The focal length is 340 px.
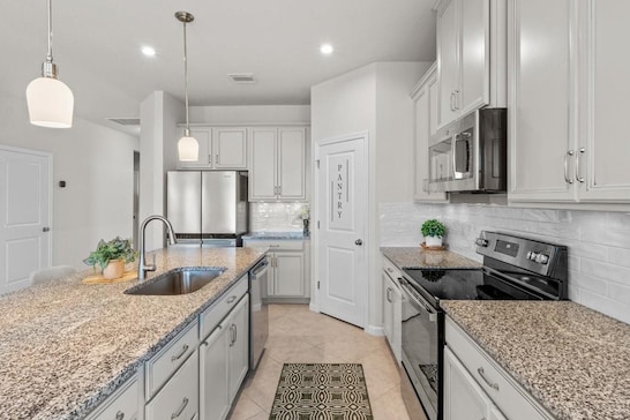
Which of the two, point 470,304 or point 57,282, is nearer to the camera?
point 470,304

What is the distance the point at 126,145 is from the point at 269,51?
5.25 m

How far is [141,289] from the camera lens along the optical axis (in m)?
1.88

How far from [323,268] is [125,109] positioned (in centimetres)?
383

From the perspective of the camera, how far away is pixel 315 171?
4.03 metres

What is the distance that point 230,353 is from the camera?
2.05 m

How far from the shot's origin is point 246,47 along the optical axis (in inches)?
121

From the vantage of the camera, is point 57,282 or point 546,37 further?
point 57,282

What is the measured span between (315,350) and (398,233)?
135cm

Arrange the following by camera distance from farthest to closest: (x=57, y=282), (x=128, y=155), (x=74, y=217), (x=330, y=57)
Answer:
(x=128, y=155)
(x=74, y=217)
(x=330, y=57)
(x=57, y=282)

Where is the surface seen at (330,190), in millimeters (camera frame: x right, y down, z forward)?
(179, -220, 3866)

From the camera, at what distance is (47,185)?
5.05 m

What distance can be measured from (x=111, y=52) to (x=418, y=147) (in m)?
3.00

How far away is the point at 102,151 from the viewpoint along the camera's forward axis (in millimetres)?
6277

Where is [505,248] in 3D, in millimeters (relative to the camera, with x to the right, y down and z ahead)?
(1111, 223, 1972)

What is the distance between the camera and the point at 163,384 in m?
1.25

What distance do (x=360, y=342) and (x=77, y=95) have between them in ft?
15.1

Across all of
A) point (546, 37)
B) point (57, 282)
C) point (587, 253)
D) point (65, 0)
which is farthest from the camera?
point (65, 0)

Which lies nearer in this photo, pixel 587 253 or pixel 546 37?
pixel 546 37

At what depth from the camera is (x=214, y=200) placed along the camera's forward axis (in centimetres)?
431

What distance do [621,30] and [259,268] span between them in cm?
240

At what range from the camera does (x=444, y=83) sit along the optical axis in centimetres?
220

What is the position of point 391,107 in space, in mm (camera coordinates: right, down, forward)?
(773, -1029, 3379)
